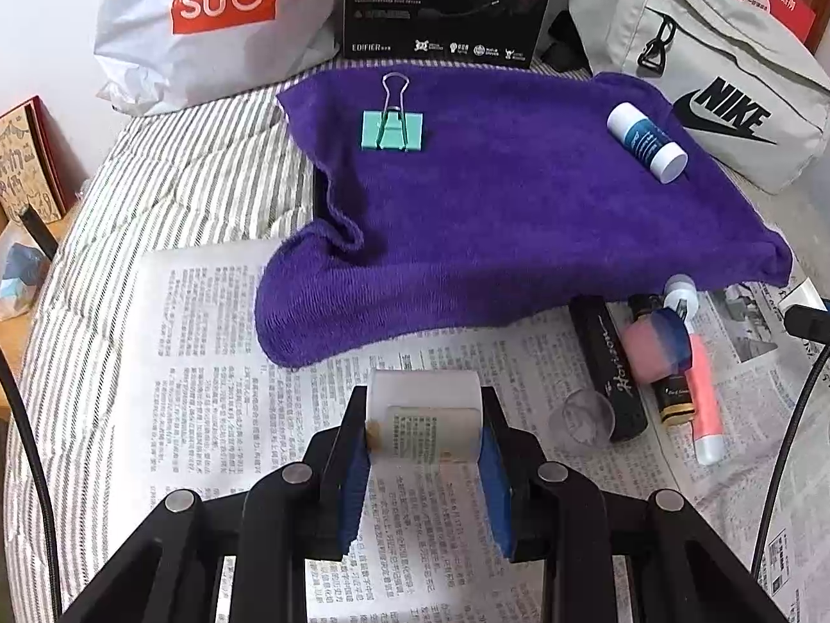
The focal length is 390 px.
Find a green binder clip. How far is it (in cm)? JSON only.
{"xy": [392, 129], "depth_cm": 25.2}
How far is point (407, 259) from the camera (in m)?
0.209
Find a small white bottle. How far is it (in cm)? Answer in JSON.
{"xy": [423, 414], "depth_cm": 9.7}
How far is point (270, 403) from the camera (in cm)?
16.3
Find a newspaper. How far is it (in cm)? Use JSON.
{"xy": [205, 366], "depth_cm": 16.6}
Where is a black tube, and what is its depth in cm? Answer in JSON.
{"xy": [609, 366], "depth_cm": 17.8}
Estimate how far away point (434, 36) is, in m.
0.342
